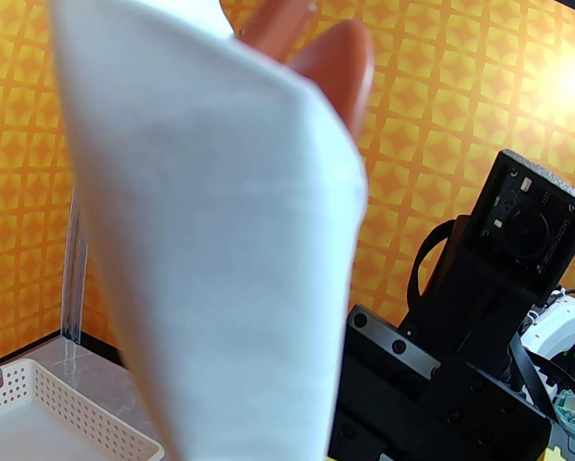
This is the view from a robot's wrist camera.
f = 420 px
The camera sees pixel column 464, row 221 at a depth of 217 millimeters.
The camera sees pixel column 569, row 449 at a depth of 102 millimeters.
The camera sees pixel column 524, row 67 at a depth of 589 millimeters.
The camera sees pixel column 542, row 443 at a depth of 111 millimeters.
The camera sees pixel column 383, row 337 at a depth of 162 millimeters.
